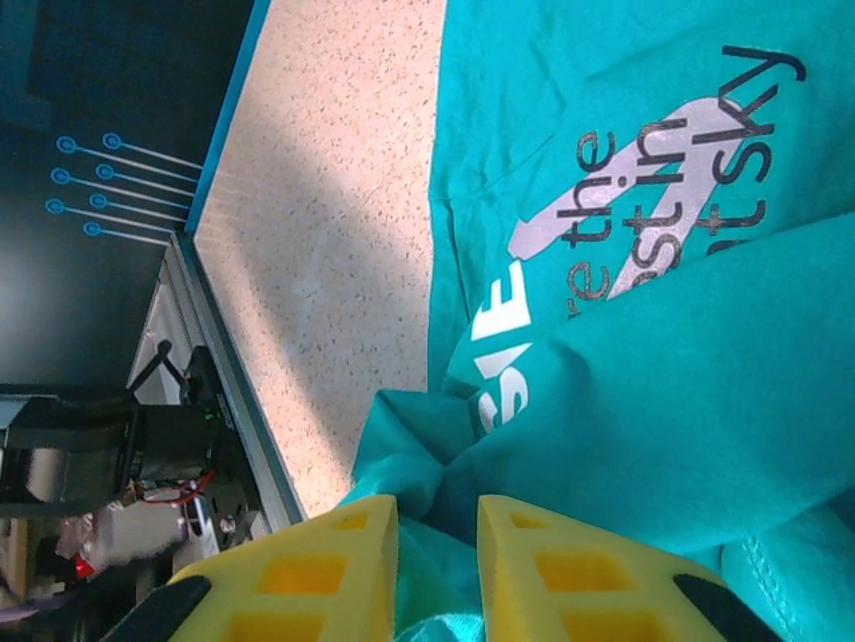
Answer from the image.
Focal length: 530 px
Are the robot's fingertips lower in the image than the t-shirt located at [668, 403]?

yes

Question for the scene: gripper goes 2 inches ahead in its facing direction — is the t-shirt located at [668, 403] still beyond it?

no

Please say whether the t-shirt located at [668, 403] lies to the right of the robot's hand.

yes

